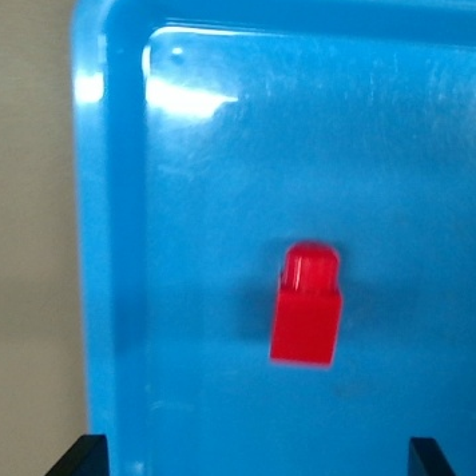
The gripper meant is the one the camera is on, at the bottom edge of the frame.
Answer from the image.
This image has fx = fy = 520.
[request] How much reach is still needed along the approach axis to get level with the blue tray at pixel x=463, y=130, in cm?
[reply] 10.0 cm or so.
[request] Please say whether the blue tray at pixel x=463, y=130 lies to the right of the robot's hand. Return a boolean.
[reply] True
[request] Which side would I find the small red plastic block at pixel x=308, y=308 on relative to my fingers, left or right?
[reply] Should be right.
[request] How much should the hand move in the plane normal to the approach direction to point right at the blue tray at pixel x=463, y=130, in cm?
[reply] It's 9.5 cm to the right and 12.4 cm up in the gripper's frame.
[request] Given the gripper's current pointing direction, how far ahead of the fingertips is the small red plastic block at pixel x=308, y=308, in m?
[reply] 0.085 m along the approach axis.
